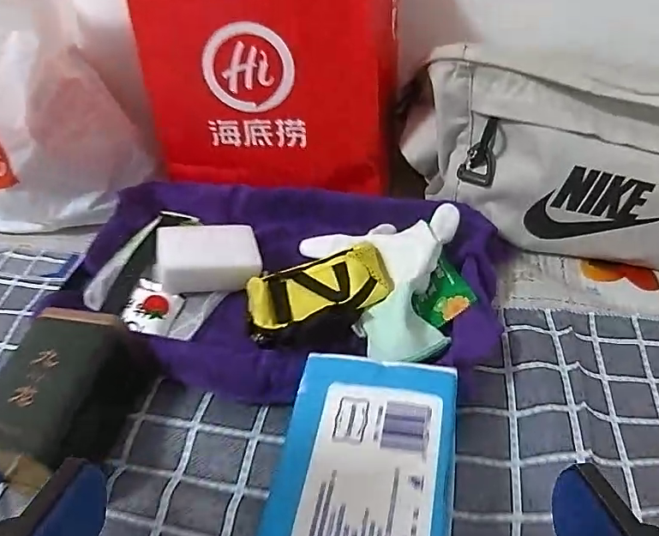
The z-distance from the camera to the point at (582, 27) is 46.6 cm.
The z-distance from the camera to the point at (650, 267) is 44.7 cm.
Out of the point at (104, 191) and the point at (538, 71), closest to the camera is the point at (538, 71).
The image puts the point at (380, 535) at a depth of 22.0 cm.
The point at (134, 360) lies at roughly 35.0 cm from the camera.
